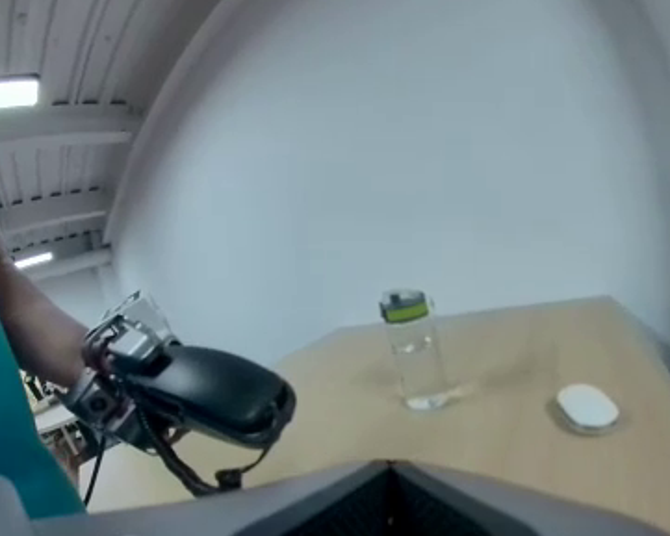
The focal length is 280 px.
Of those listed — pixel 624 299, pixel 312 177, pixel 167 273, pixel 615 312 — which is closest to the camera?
pixel 615 312

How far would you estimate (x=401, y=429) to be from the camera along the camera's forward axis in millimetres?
319

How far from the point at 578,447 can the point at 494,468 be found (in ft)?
0.296

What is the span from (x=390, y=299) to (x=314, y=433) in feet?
0.791

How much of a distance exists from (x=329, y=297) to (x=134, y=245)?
243.9 cm

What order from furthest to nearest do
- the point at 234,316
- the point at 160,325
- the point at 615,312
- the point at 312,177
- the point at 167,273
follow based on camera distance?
the point at 167,273, the point at 234,316, the point at 312,177, the point at 615,312, the point at 160,325

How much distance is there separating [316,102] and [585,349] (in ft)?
3.638

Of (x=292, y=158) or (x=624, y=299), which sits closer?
(x=624, y=299)

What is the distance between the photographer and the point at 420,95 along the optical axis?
779 millimetres

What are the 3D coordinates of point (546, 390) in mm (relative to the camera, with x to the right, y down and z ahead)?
(275, 150, 275)

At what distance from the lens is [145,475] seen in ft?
1.270

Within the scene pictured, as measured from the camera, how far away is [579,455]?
0.528ft

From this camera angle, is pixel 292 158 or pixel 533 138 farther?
pixel 292 158

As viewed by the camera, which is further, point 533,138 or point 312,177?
point 312,177

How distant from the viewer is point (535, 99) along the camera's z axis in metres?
0.584

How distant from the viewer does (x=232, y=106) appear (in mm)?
1323

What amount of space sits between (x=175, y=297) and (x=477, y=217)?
222.0 centimetres

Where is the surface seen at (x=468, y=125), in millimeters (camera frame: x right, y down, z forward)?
(347, -411, 707)

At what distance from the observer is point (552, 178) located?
1.936ft

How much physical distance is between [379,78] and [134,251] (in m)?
2.761

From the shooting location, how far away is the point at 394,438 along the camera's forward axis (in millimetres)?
304

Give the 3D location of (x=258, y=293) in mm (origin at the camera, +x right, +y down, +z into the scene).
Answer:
(-388, 124, 1436)

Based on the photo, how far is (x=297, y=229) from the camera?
1.174 meters
